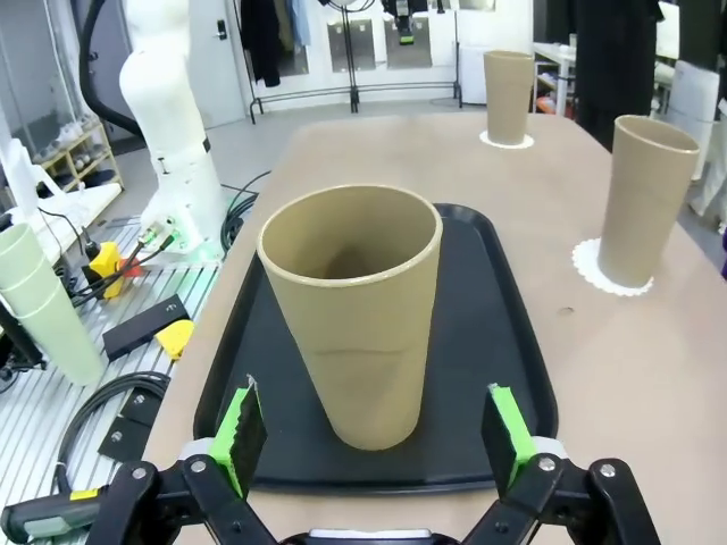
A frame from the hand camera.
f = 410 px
Gust hitting the tray at x=483, y=343 on its centre-facing side: would it move right or left in the photo?
right
If the photo were rotated 180 degrees, which side would the coaster at x=586, y=250 end up on, left or right?
left
